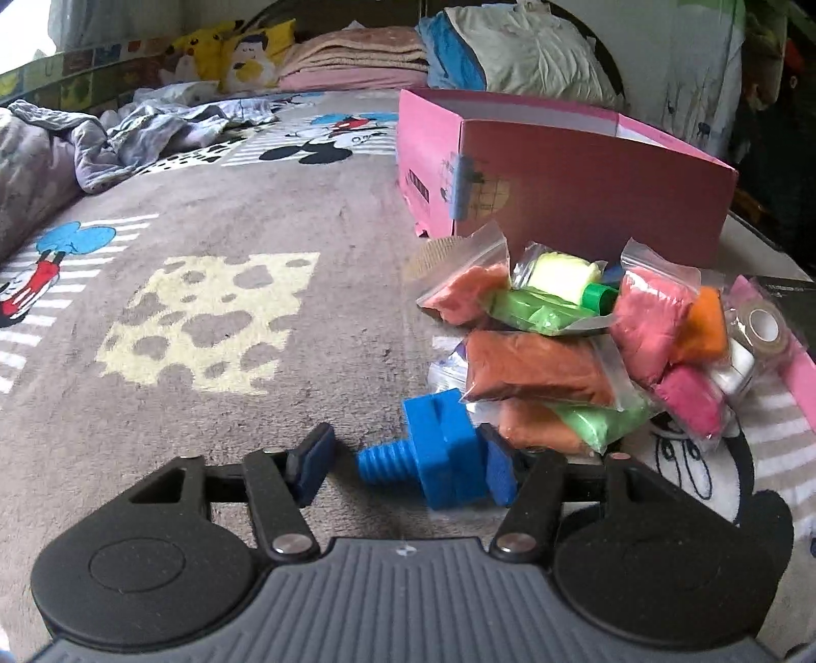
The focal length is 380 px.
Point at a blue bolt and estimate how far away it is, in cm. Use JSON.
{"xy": [443, 452], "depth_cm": 12.5}
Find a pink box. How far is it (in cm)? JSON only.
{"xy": [574, 178], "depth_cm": 21.0}
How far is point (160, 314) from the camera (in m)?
0.221
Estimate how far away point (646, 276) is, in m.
0.155
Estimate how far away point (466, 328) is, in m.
0.215
